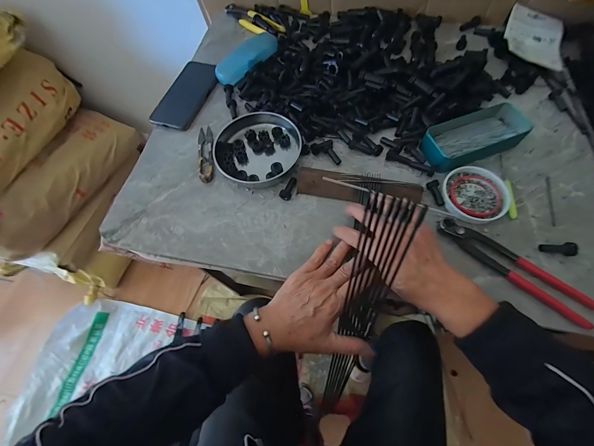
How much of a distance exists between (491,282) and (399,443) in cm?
31.9

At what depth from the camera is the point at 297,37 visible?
59.3 centimetres

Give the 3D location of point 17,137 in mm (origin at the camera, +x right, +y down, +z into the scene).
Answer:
(-861, -262, 826)

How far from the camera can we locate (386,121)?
464 mm

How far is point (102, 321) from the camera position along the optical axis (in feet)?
3.784

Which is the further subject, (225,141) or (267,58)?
(267,58)

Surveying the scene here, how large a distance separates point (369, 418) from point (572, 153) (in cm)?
57.2

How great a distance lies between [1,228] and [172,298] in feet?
1.933

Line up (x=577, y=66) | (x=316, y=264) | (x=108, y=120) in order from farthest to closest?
(x=108, y=120)
(x=577, y=66)
(x=316, y=264)

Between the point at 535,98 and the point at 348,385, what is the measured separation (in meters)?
1.000

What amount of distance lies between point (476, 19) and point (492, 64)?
4.85 inches

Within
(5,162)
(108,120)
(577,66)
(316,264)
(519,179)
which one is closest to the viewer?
(316,264)

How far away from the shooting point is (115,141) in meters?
1.086

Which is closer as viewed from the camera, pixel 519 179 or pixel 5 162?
pixel 519 179

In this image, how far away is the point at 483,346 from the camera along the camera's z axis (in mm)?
253

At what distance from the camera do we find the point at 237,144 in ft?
1.519

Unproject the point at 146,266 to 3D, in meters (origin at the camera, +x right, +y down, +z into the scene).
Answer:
(-0.669, 0.192, 1.190)

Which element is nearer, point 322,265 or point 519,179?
point 322,265

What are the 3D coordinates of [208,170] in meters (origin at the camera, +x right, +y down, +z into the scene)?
(-0.147, -0.087, 0.446)

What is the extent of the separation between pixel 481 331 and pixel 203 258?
0.344 meters

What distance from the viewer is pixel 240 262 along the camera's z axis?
38.1 cm

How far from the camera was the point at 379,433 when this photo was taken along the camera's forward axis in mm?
471

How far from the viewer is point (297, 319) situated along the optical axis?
317 millimetres
